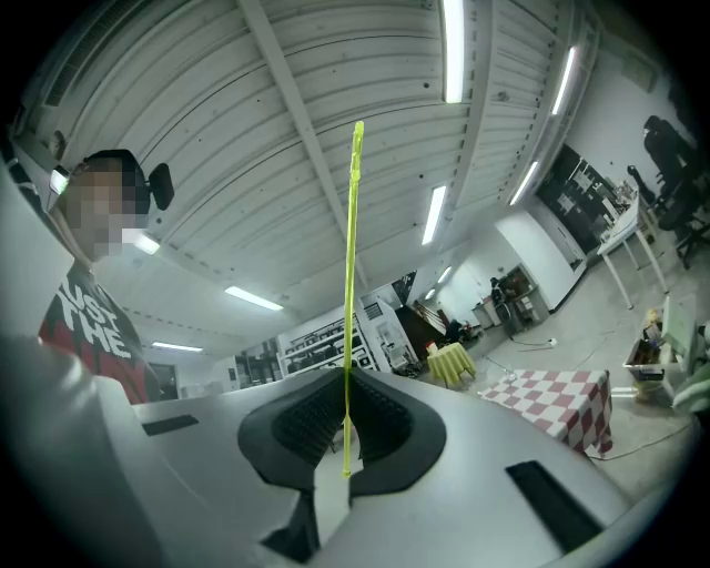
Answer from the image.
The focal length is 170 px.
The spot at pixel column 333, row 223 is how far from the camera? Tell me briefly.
The spot at pixel column 333, row 223 sits about 7.5 ft away.
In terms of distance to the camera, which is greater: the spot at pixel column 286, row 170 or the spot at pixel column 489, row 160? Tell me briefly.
The spot at pixel column 489, row 160, I'd say.
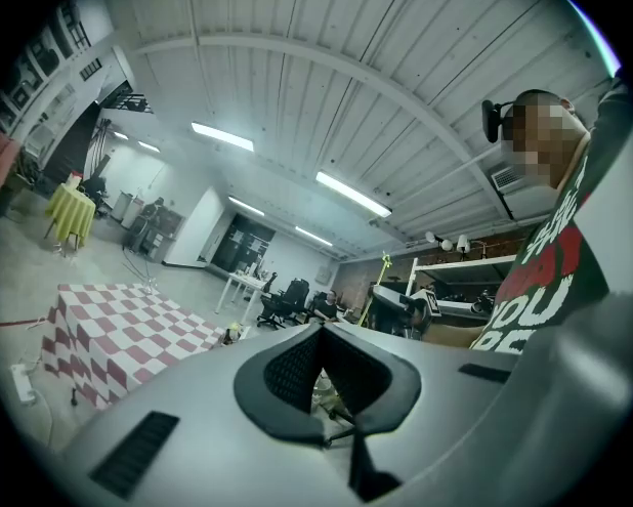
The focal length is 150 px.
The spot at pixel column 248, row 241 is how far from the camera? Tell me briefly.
The spot at pixel column 248, row 241 sits about 17.0 ft away.
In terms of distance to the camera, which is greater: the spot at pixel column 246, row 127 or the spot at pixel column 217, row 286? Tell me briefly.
The spot at pixel column 217, row 286, I'd say.
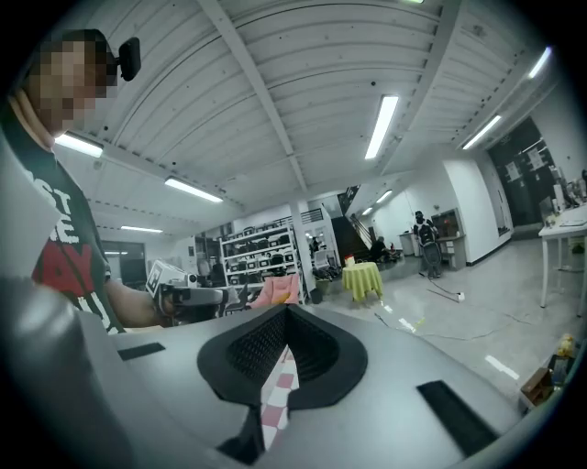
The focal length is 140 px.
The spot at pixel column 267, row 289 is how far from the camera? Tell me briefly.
The spot at pixel column 267, row 289 sits about 7.5 ft away.
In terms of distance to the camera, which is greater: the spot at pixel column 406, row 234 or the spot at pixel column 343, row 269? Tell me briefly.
The spot at pixel column 406, row 234, I'd say.
